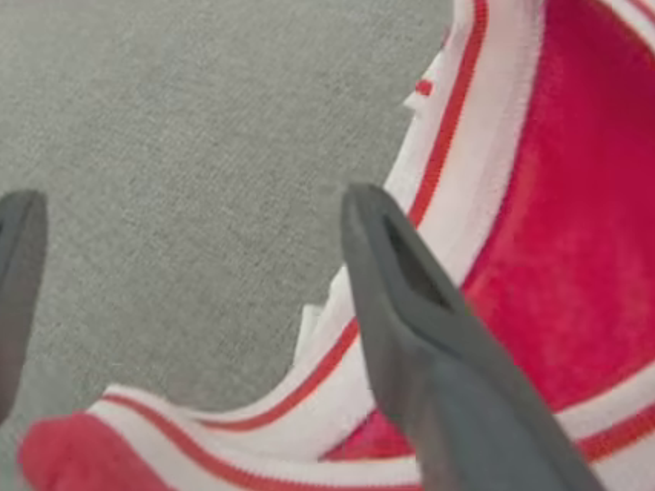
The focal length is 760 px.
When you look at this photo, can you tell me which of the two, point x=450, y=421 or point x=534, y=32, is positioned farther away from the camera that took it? point x=534, y=32
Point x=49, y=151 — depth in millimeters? 289
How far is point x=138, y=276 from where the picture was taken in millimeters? 233
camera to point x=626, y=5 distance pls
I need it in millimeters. 154
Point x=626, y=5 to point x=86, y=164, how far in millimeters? 194
